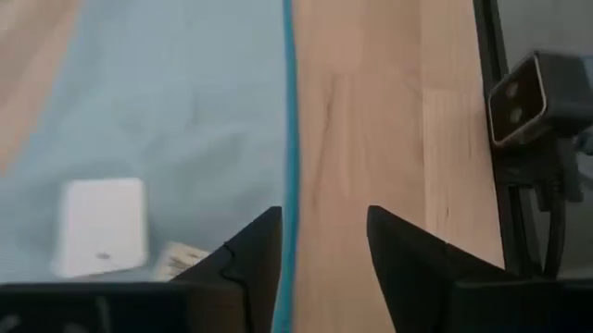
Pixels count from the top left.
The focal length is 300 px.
Operator: camera distance: pixel (x=265, y=20) less than the teal hem at (x=289, y=129)?
Robot: no
Operator: distance from the teal hem at (x=289, y=129) to pixel (x=467, y=265)? A rough figure will do. Reply in plain English.
Robot: Just about 166 mm.
Operator: What is the depth value of pixel (x=12, y=154)? A rough figure will do. Reply in plain English.
Robot: 220 mm.
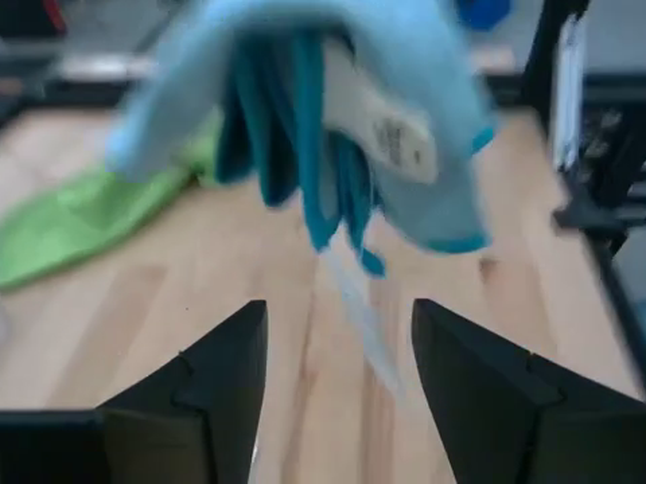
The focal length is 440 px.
Operator: camera distance: pixel (x=600, y=332) less than pixel (x=364, y=464)?
Robot: no
Operator: distance from pixel (x=533, y=303) to pixel (x=530, y=335)? A rough figure will do. Reply in plain English.
Robot: Just about 32 mm.
Operator: What is the depth value of pixel (x=533, y=303)? A rough figure will do. Reply in plain English.
Robot: 358 mm.
